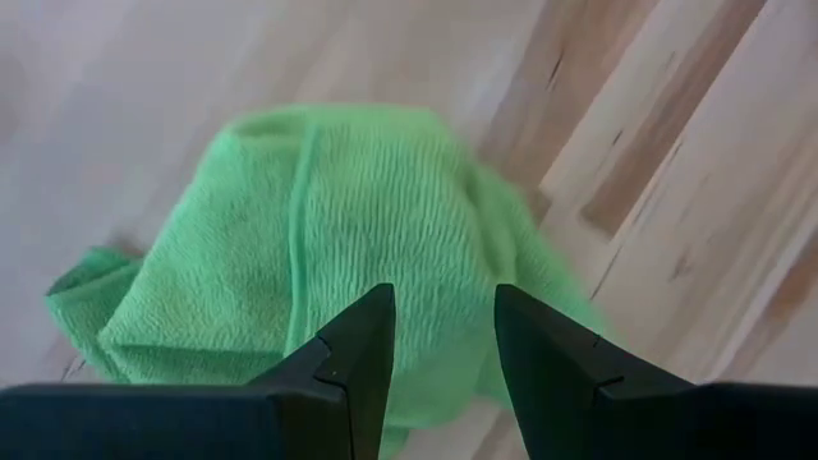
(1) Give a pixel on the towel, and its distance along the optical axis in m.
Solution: <308, 230>, 0.129 meters
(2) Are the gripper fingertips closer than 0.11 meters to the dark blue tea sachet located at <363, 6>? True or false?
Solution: No dark blue tea sachet in this image.
